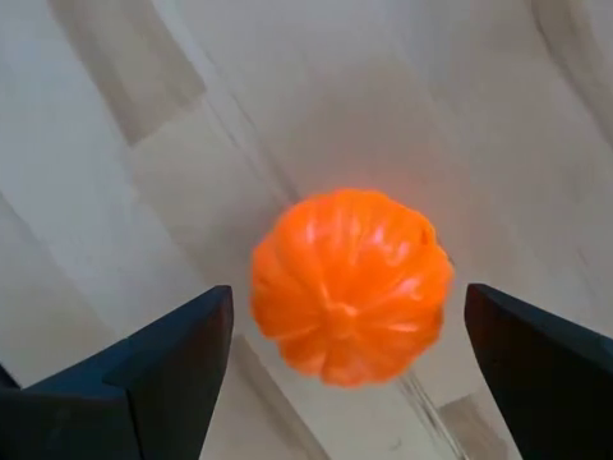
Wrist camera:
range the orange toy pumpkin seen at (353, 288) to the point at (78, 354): 125 mm
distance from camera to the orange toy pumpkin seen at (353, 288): 94 mm
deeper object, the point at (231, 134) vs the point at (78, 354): the point at (78, 354)
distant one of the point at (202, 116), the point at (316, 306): the point at (202, 116)
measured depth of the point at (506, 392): 86 mm
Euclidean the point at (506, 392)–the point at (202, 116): 109 mm
